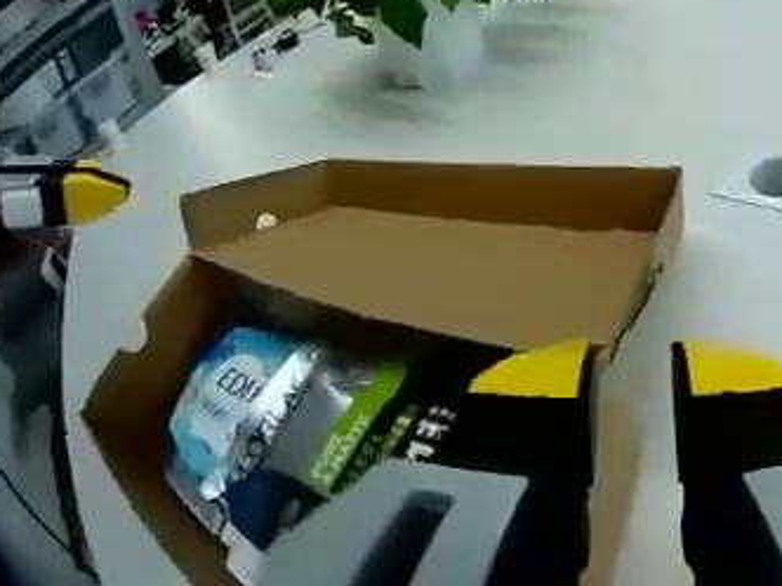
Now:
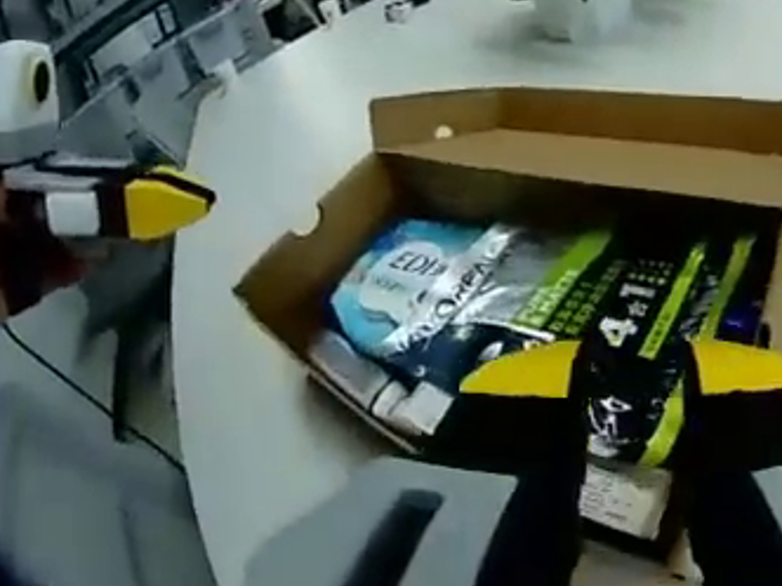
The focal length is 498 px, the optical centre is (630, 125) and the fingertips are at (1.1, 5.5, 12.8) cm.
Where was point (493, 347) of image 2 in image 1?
[291, 504]
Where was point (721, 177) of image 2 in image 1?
[552, 267]
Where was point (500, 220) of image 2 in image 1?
[309, 336]
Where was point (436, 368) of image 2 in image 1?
[245, 522]
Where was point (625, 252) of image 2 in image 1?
[419, 395]
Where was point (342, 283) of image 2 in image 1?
[179, 403]
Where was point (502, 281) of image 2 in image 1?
[304, 418]
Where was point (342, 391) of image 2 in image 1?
[198, 518]
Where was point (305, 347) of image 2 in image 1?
[159, 471]
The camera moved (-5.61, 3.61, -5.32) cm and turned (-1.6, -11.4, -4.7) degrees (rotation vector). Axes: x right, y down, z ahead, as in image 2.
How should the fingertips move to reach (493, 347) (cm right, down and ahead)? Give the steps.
Match in image 1: (291, 504)
Lens distortion: too large to triangulate
Depth by eye ≈ 19.3 cm
Right of the camera ≈ -5.9 cm
Down from the camera ≈ 9.5 cm
From the fingertips = (right, down, depth) - fingertips = (-5.9, 9.5, 19.3) - (1.1, 5.5, 12.8) = (-7.0, 4.0, 6.5) cm
If I closed now, would that point be between the fingertips? no
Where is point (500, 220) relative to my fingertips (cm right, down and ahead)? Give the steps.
Match in image 1: (309, 336)
Lens distortion: too large to triangulate
Depth by eye ≈ 29.3 cm
Right of the camera ≈ -8.0 cm
Down from the camera ≈ 5.8 cm
From the fingertips = (right, down, depth) - fingertips = (-8.0, 5.8, 29.3) - (1.1, 5.5, 12.8) = (-9.1, 0.3, 16.5) cm
If I closed now, would that point be between the fingertips? no
